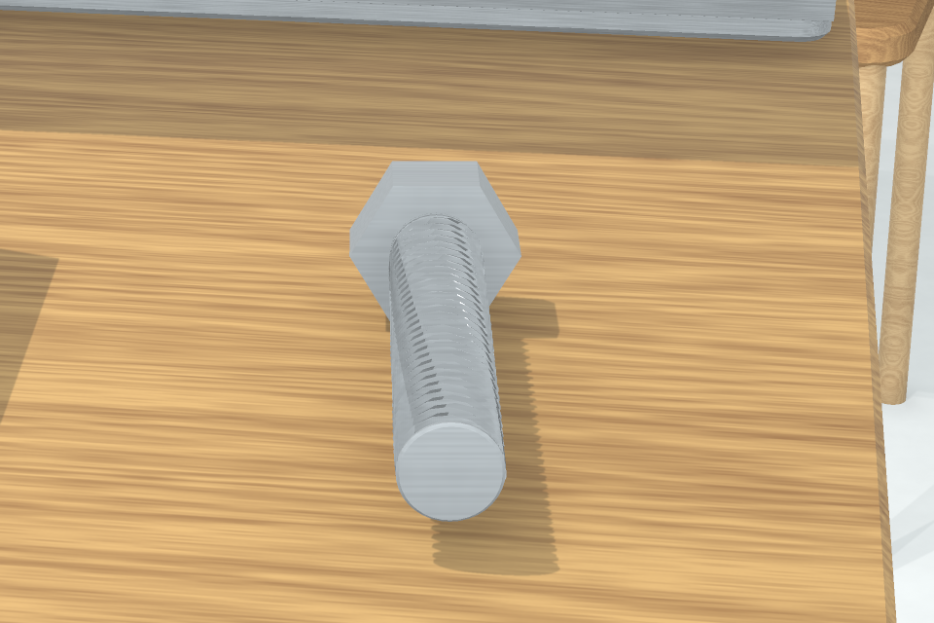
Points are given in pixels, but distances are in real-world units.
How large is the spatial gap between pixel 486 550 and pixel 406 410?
1.13 inches

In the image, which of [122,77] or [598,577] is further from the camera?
[122,77]

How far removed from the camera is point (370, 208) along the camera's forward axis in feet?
1.849

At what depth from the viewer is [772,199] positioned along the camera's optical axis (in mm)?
640

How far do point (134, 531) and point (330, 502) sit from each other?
36 millimetres

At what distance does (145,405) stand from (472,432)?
0.298 feet

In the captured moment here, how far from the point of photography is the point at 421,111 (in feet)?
2.285

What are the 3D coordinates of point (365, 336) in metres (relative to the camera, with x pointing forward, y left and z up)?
(0.559, 0.021, -0.005)

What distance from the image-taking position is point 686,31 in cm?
75.9

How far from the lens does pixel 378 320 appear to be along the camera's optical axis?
1.861 feet

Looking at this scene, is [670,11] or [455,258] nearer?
[455,258]

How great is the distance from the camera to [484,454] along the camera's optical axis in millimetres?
463

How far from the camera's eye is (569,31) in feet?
2.505

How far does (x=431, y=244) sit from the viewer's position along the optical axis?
0.541 meters

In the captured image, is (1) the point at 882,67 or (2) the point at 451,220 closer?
(2) the point at 451,220

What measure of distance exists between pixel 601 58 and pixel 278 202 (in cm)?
14.4

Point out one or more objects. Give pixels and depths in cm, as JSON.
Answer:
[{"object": "bolt", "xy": [440, 327], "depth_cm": 50.0}]

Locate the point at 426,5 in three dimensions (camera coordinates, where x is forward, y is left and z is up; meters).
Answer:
(0.762, 0.012, 0.087)
